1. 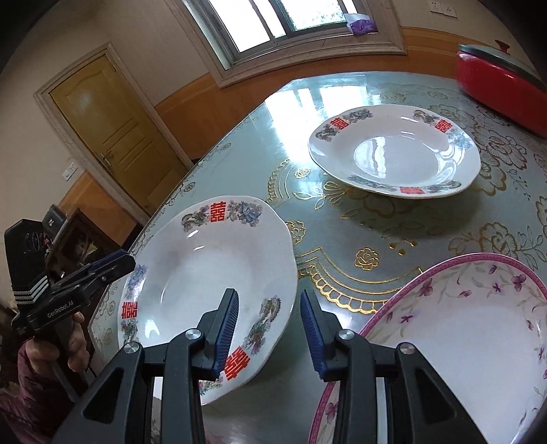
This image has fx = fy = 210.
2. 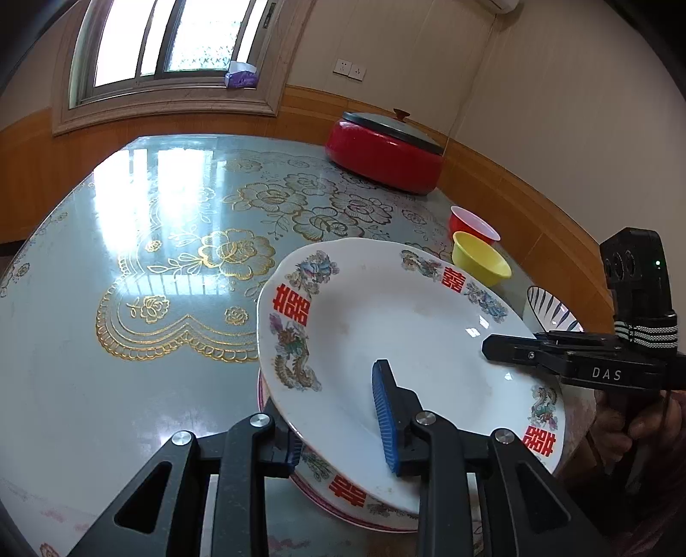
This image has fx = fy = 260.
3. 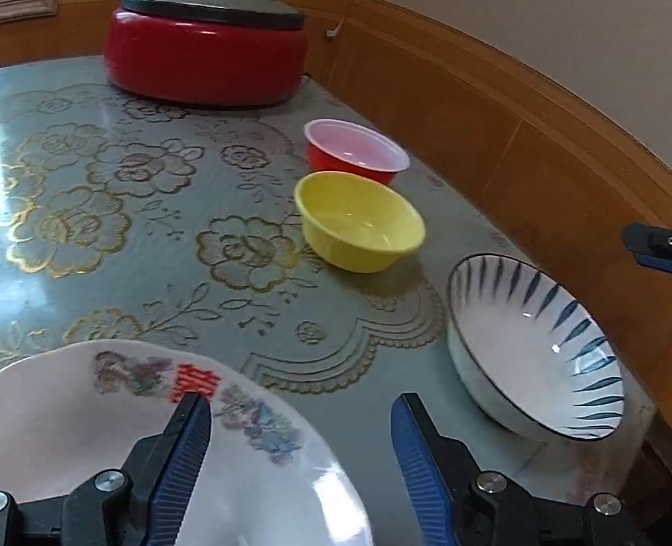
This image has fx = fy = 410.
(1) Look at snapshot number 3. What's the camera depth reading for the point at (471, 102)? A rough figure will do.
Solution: About 122 cm from the camera.
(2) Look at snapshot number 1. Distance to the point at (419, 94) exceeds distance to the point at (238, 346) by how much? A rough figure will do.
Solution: by 17 cm
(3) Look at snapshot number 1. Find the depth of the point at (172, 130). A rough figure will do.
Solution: The depth is 208 cm.
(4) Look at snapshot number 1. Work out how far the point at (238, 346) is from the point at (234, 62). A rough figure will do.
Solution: 188 cm or so.
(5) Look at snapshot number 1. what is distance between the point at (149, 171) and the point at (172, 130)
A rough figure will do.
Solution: Looks like 56 cm.
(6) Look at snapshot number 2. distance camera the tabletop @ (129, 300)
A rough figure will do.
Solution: Close to 18 cm.
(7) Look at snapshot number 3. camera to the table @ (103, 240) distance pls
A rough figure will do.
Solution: Depth: 29 cm.
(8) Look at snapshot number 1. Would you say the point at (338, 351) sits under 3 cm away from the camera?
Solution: no
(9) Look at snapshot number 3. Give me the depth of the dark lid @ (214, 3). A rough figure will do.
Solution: I'd say 44 cm.
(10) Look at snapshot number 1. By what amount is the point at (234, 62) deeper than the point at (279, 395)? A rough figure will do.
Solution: Close to 112 cm.
